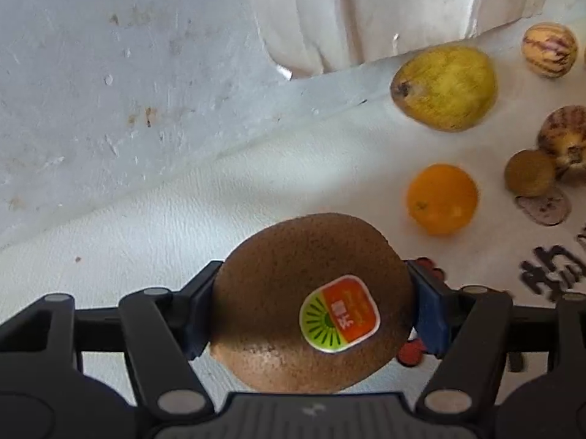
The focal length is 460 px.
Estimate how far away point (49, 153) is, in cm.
17.6
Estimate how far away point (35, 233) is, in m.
0.18
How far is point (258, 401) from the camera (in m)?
0.06
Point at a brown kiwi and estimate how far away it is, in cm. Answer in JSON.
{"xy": [310, 298], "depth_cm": 10.8}
